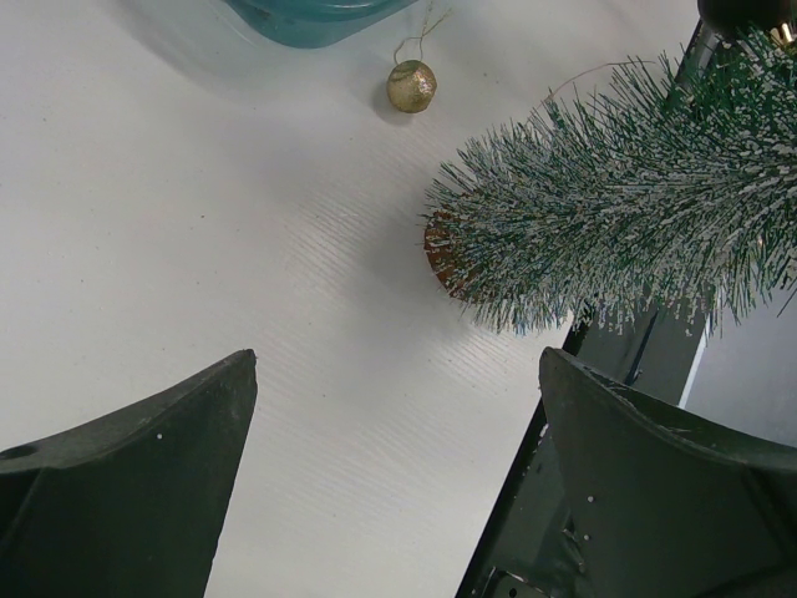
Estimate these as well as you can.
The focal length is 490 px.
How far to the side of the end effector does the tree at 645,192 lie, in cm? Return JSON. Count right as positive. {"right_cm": 10.3}
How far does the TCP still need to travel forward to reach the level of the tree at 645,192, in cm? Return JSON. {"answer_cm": 8.1}
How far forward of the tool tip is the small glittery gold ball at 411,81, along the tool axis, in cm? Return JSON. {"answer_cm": 26.8}
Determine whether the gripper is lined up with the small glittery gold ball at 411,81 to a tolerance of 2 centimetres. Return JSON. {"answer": false}
